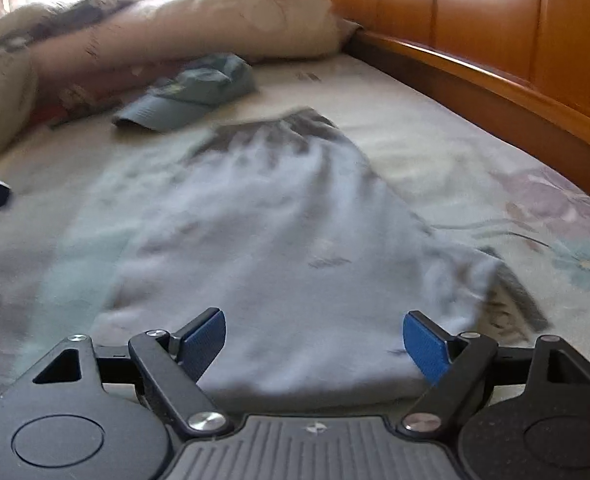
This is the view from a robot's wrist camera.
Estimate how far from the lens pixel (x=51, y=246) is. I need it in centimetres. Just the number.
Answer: 27.6
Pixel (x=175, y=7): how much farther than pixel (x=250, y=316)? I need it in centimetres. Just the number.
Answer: 51.7
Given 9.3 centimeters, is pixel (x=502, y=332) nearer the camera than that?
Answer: no
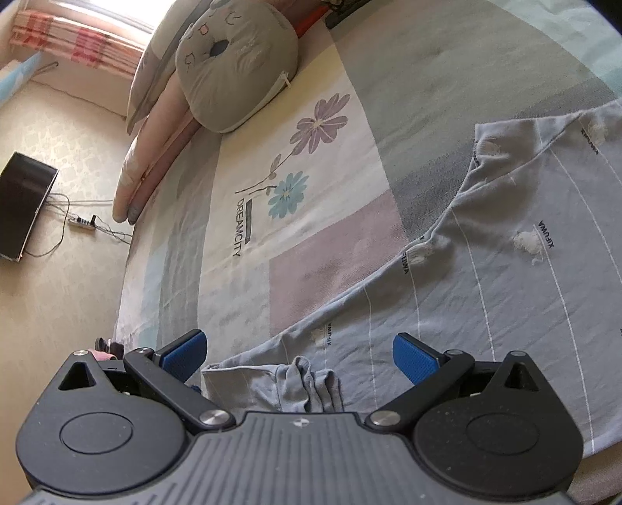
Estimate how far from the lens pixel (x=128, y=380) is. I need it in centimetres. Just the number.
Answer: 7.6
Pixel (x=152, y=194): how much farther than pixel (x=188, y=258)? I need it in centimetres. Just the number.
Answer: 54.0
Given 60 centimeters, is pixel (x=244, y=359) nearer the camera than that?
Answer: yes
